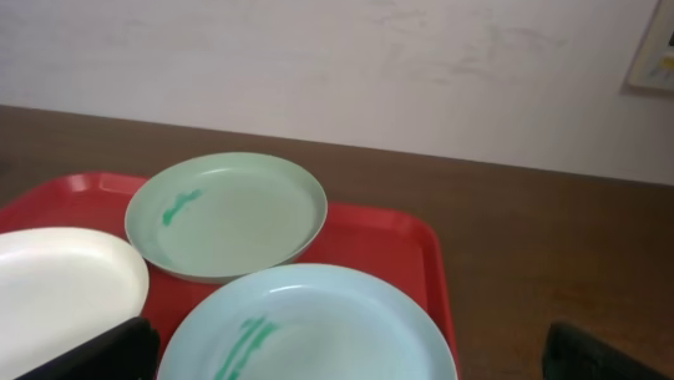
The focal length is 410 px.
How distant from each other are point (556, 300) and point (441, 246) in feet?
0.378

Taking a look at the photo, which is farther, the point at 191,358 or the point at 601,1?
the point at 601,1

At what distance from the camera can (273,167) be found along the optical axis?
0.468 meters

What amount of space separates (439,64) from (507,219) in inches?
8.98

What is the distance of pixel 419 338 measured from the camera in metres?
0.287

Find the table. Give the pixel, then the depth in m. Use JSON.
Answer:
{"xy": [551, 256], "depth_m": 0.416}

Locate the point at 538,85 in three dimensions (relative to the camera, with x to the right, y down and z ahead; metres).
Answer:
(0.276, -0.143, 0.543)

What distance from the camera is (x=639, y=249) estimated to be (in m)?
0.438

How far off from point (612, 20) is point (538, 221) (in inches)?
10.65

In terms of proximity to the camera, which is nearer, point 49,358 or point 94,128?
point 49,358

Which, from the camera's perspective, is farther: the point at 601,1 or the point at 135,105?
the point at 135,105

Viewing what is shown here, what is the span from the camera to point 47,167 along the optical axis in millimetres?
495

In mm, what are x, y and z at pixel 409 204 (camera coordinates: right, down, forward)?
(87, 18, 483)

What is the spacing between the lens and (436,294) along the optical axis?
1.077 feet

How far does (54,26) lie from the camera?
23.05 inches

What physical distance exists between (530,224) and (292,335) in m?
0.315

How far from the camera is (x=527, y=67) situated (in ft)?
1.751

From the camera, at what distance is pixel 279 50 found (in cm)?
56.3
